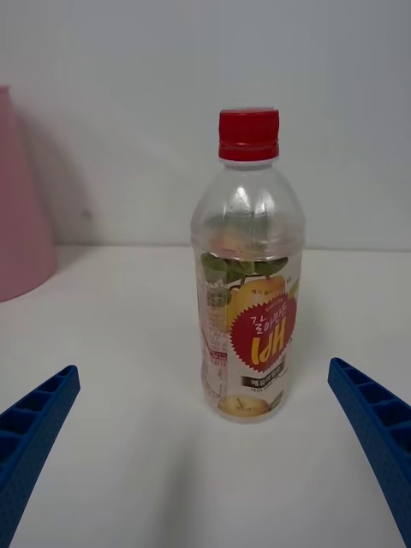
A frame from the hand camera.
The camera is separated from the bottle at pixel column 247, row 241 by seventeen centimetres.
